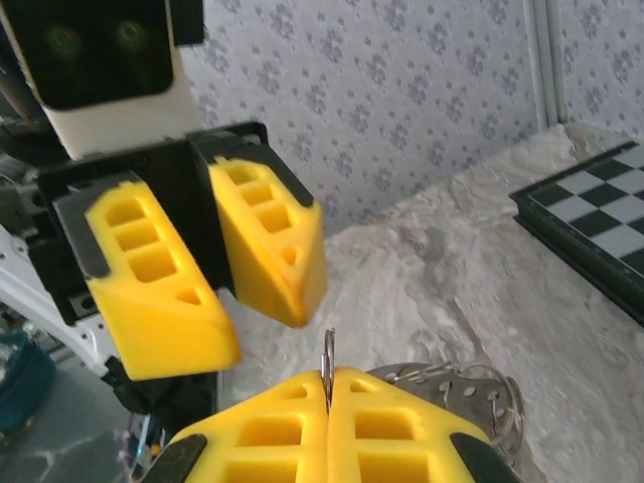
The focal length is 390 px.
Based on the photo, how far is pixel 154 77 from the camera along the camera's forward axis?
13.5 centimetres

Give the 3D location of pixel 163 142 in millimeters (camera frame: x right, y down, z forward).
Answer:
(-59, -36, 143)

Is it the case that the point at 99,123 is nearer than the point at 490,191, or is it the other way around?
the point at 99,123

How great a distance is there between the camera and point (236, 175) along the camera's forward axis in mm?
137

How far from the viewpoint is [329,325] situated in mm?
560

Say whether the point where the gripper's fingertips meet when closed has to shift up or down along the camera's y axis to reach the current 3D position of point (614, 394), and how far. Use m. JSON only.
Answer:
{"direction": "down", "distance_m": 0.100}

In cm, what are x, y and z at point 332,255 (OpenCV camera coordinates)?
(1.6, 2.3, 69.5)

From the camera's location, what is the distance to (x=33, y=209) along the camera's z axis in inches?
5.29

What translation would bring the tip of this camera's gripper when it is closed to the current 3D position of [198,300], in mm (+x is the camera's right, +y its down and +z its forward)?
(-32, -21, 5)

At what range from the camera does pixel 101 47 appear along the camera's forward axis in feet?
0.396

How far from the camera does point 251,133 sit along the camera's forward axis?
0.562 ft

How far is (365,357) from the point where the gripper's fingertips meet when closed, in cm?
41.3

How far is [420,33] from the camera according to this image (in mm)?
660

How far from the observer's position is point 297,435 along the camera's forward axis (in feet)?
0.233

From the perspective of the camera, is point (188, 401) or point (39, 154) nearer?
point (39, 154)

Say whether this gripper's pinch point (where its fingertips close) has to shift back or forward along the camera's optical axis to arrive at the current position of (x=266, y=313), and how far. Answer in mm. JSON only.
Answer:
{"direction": "forward", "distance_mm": 38}

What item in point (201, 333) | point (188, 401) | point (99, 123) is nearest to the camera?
point (201, 333)

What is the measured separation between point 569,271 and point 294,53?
0.510 metres

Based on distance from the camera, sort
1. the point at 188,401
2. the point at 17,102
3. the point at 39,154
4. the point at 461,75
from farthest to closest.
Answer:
the point at 461,75
the point at 188,401
the point at 39,154
the point at 17,102

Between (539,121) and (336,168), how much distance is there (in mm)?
424

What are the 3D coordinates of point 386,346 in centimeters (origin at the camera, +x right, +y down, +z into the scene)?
(7.9, 13.0, 48.9)

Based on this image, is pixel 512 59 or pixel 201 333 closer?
pixel 201 333

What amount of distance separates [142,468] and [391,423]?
534mm

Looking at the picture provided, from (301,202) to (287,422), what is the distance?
7.2cm

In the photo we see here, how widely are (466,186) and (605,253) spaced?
30.3cm

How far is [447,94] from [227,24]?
0.398 metres

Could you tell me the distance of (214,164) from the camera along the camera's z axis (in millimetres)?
136
